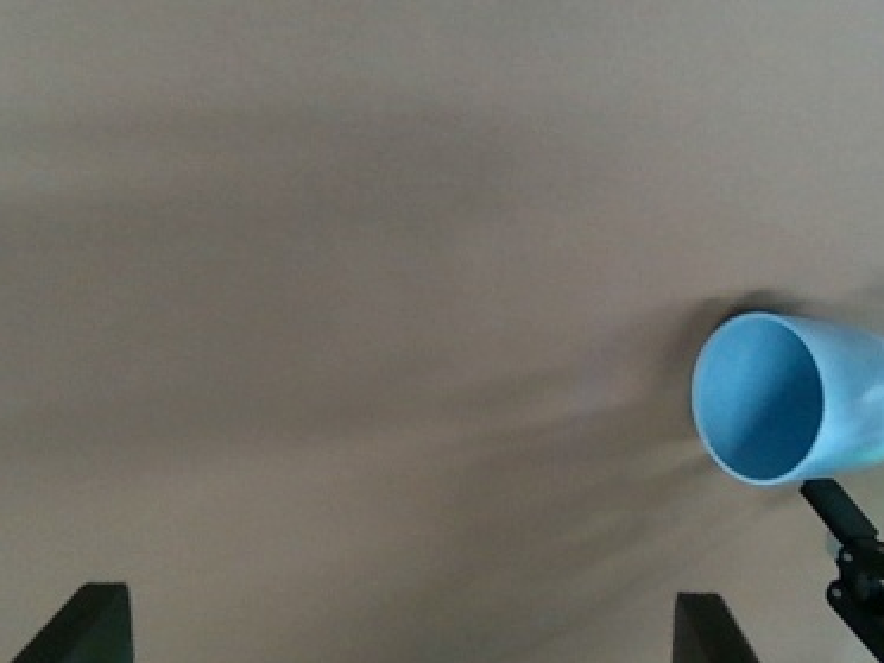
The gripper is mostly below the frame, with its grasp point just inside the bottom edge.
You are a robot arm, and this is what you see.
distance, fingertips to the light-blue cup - 13.7 in.
